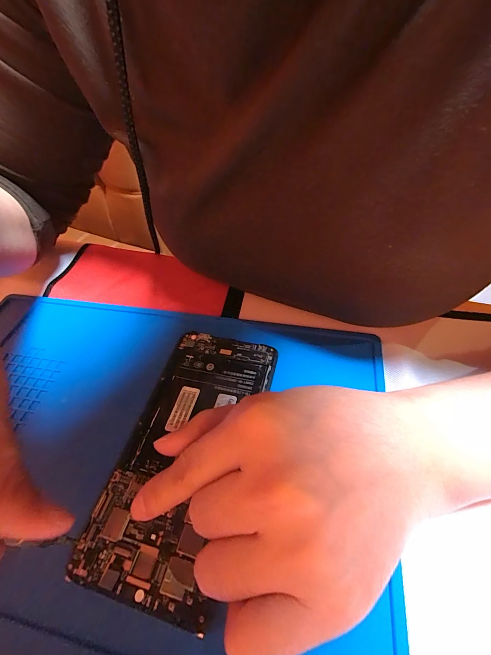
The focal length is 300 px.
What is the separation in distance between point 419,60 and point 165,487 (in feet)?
0.660

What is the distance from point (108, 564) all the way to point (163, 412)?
7.6 cm

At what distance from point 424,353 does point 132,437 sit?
7.93 inches

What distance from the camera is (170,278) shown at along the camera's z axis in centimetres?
27.5

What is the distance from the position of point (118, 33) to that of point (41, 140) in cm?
13.6

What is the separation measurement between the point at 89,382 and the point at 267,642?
16.5 cm

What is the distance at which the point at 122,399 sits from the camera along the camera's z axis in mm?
199

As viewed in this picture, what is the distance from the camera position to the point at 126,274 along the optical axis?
28.7cm

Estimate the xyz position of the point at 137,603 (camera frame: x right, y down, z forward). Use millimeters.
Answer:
(-47, 119, 129)

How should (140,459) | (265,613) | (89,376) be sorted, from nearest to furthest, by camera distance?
1. (265,613)
2. (140,459)
3. (89,376)

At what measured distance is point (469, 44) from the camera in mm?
101

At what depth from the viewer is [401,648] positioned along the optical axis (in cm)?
11.9

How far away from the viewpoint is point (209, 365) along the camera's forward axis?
20.8cm

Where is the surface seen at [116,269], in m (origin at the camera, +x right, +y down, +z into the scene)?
(-0.126, -0.057, 0.293)

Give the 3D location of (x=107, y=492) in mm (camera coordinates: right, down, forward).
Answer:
(-73, 87, 159)

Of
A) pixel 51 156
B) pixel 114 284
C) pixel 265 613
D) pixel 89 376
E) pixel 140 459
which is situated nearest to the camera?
pixel 265 613

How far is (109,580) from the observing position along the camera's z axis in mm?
134

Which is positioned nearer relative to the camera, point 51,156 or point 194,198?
point 194,198

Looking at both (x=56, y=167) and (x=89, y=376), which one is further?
(x=56, y=167)

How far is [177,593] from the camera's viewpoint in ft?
0.424

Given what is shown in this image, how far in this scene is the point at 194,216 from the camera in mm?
216

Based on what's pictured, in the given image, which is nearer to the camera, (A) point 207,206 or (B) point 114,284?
(A) point 207,206
